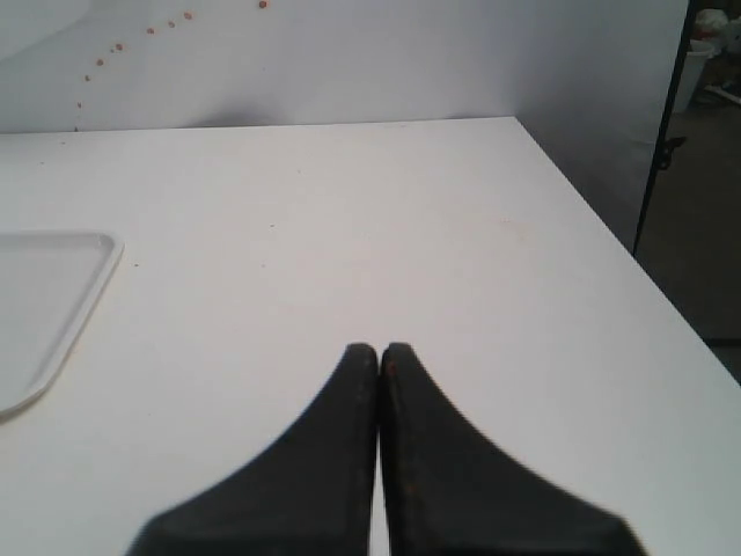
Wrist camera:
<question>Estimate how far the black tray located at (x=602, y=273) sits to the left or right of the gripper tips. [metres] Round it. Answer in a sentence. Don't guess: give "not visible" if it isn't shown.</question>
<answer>not visible</answer>
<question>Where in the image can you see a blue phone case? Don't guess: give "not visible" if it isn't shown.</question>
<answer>not visible</answer>
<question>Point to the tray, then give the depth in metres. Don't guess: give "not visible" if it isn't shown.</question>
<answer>(x=46, y=306), 0.41 metres</answer>
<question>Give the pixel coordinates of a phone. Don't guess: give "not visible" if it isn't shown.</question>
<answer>not visible</answer>
